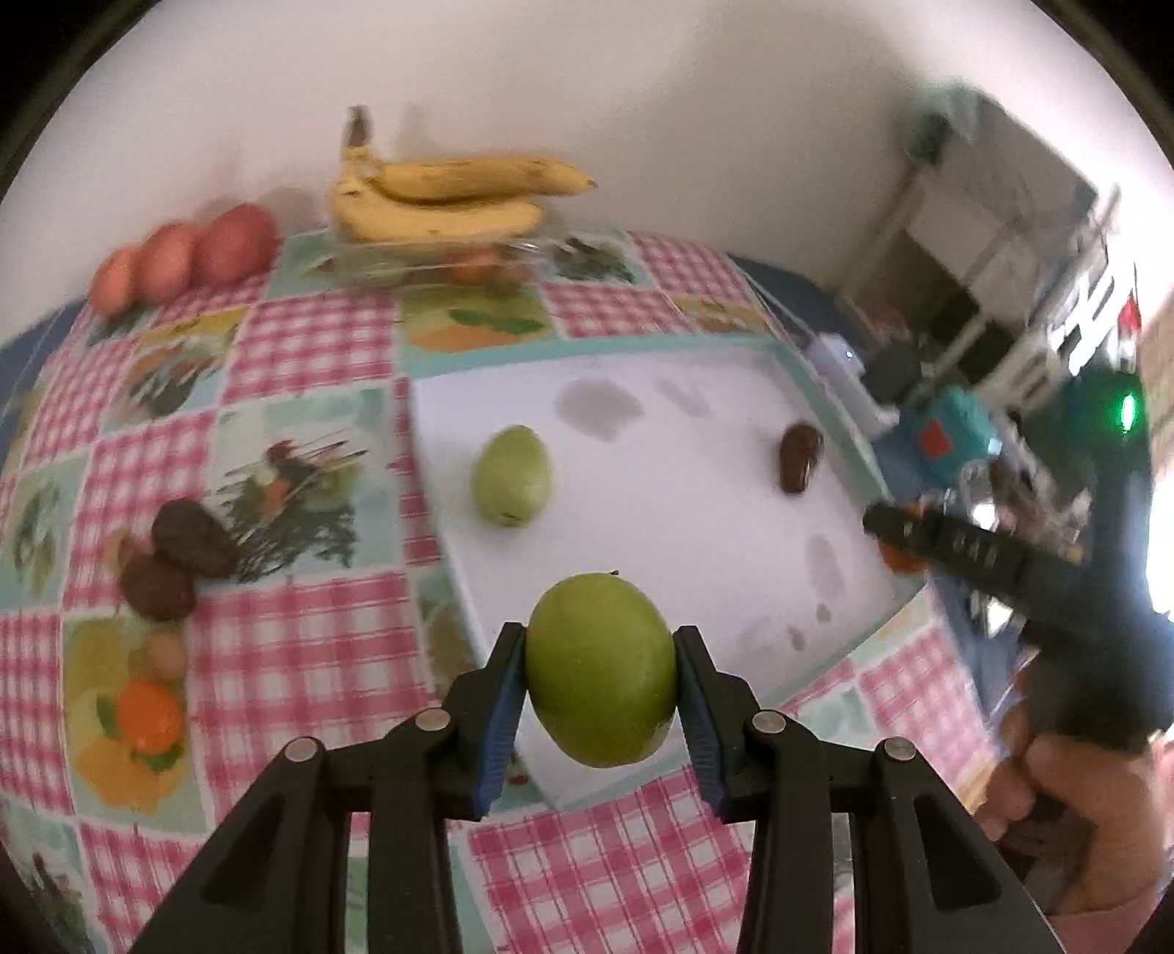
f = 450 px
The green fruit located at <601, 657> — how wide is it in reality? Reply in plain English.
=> The estimated width of the green fruit located at <601, 657> is 0.035 m.
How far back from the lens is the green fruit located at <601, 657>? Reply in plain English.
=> The green fruit located at <601, 657> has a depth from the camera of 0.093 m.
